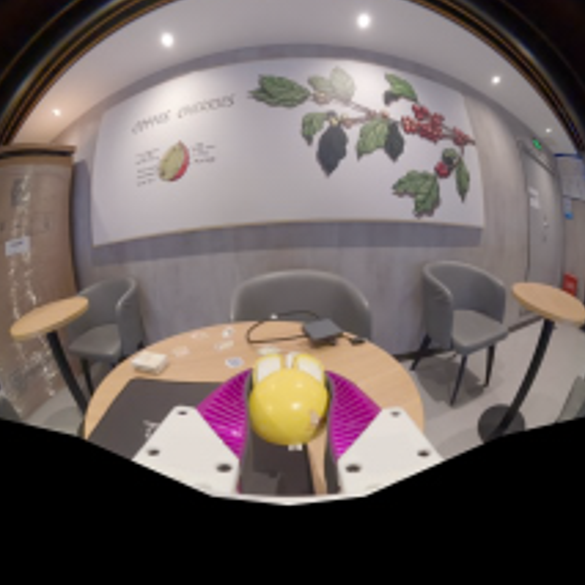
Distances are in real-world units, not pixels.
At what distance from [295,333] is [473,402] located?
1.426m

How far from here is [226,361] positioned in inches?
16.95

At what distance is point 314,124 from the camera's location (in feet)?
3.759

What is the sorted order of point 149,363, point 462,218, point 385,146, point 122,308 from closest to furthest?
1. point 149,363
2. point 122,308
3. point 385,146
4. point 462,218

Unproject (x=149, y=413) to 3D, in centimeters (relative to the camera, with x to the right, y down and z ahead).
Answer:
(-20.4, 17.5, 26.6)

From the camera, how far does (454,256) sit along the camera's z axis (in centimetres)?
145.1

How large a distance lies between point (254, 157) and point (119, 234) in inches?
41.21

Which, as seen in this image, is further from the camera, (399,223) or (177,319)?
(177,319)

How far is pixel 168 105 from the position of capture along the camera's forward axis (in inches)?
40.62

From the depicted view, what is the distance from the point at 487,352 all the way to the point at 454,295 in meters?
0.490

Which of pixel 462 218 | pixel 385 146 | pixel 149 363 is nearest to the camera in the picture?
pixel 149 363

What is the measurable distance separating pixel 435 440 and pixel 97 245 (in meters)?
2.513

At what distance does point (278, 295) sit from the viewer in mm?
1208

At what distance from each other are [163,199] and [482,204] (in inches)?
88.67

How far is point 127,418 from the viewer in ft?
0.799

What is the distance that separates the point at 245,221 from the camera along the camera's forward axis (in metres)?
1.322

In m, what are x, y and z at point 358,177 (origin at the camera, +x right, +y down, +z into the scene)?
(0.388, -0.671, 1.254)

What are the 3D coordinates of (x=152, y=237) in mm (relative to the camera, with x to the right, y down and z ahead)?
(-910, -354, 1345)

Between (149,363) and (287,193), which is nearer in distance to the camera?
(149,363)

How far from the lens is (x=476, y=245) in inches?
56.25

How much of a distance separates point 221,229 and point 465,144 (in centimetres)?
187.7

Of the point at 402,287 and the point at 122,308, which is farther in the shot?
the point at 402,287

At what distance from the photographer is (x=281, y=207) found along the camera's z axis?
1.304 metres
